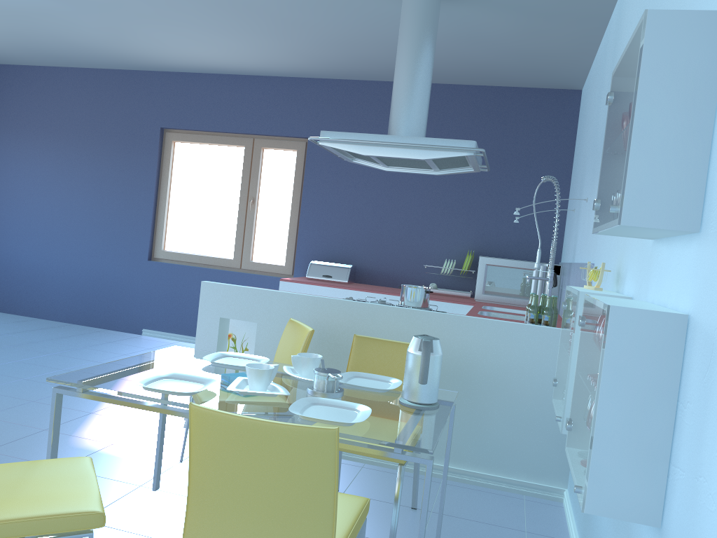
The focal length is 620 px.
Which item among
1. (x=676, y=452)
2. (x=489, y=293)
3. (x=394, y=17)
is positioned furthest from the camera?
(x=489, y=293)

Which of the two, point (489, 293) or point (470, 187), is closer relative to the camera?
point (489, 293)

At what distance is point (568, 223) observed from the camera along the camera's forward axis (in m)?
4.74

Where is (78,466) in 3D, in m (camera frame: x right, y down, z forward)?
(-0.79, 0.56, 1.75)

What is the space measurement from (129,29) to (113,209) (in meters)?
1.92

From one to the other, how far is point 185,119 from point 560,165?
11.1 feet

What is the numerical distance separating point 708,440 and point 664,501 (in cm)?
30

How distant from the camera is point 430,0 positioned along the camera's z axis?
10.7 feet

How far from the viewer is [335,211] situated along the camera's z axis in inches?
214

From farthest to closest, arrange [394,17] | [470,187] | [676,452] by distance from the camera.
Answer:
[470,187], [394,17], [676,452]

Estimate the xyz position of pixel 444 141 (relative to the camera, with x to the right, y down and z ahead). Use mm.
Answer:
(419, -621, 3036)

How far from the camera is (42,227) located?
20.3ft

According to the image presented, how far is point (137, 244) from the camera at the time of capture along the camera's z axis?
592 cm

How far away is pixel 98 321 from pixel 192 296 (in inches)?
41.3

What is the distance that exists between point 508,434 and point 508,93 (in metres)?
3.11

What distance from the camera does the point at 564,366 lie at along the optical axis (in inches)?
82.3

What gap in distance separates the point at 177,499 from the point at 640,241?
1959 millimetres

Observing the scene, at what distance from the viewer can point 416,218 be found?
5.26 m

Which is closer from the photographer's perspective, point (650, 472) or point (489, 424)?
point (650, 472)

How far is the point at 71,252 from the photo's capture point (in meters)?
6.10

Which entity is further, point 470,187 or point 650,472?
point 470,187

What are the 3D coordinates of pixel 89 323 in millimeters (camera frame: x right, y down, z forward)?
(-2620, 529, 6058)

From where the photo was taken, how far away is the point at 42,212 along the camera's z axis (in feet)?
20.3
